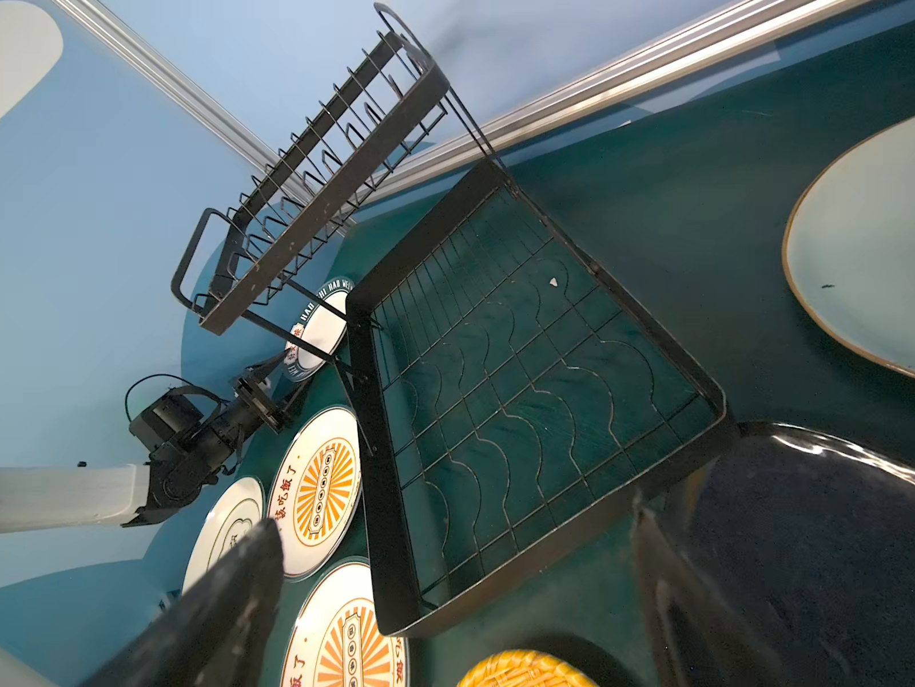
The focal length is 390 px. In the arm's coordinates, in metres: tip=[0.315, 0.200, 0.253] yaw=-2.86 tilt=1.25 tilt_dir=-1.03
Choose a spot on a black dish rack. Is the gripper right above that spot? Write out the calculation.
Black dish rack: pixel (537, 409)
Where the gripper would land: (677, 608)
Offset right in the image ≈ -0.067 m
Offset up in the image ≈ 0.146 m
Image right, in the arm's axes = (cos(yaw), sin(yaw)) = (cos(-2.86), sin(-2.86)) = (-0.961, -0.278)
Image up, in the arm's axes = (-sin(yaw), cos(yaw)) = (0.278, -0.961)
Move = offset right × image right + offset up × image up = -0.067 × (-0.961, -0.278) + 0.146 × (0.278, -0.961) = (0.105, -0.122) m
Target = tip + move = (0.315, 0.200) + (0.105, -0.122) = (0.420, 0.078) m
Distance to move = √(0.105² + (-0.122)²) = 0.161 m
Lined up (within 0.02 m)? 0.161 ≥ 0.02, so no
